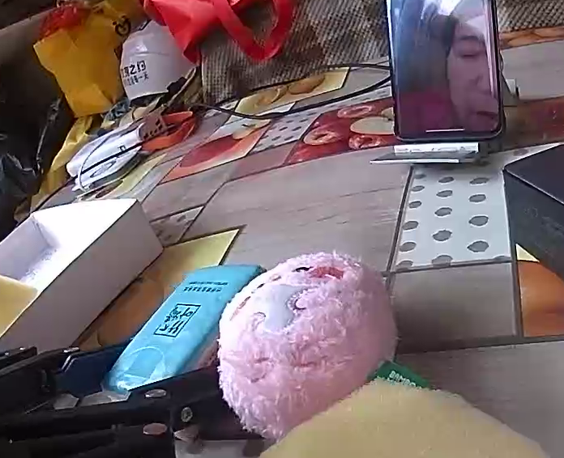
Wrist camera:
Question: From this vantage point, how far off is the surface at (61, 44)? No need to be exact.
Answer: Close to 92 cm.

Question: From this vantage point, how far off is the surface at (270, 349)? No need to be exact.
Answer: Close to 14 cm.

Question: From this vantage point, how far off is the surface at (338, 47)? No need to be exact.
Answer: Close to 72 cm.

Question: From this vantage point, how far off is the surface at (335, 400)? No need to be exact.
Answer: Close to 13 cm.

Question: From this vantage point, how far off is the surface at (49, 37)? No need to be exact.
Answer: Close to 91 cm.

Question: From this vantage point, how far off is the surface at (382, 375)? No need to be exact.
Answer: Close to 14 cm.

